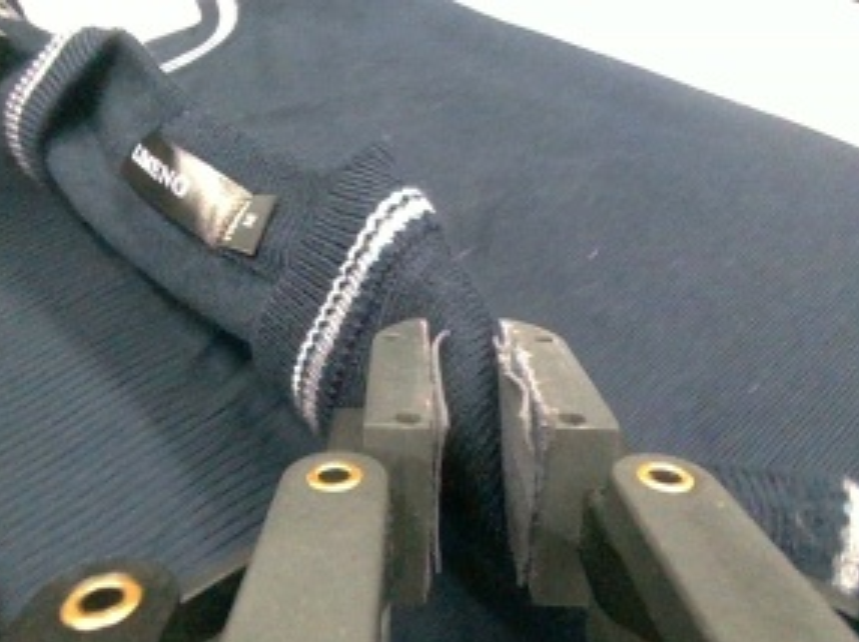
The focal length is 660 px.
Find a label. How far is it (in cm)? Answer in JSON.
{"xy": [202, 193], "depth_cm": 17.7}
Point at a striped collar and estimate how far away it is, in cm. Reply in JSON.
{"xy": [376, 256], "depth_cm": 12.5}
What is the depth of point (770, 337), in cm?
20.4
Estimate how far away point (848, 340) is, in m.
0.203
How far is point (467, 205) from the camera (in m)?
0.253
